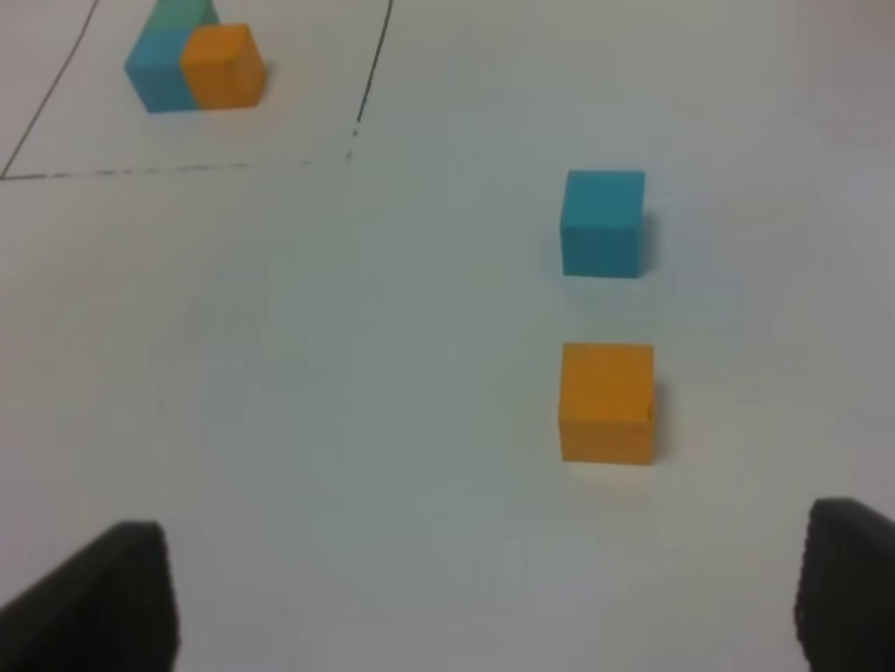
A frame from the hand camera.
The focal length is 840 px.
Give me the fingertip distance to the sky-blue block at pixel x=602, y=227. (Unit: meters)
=> 0.31 m
how far away is the orange block at pixel x=607, y=378 from the camera in this shot
(Unit: meters)
=> 0.36 m
For alignment with the orange block at pixel x=607, y=378, would you move the gripper left or right?
=> right
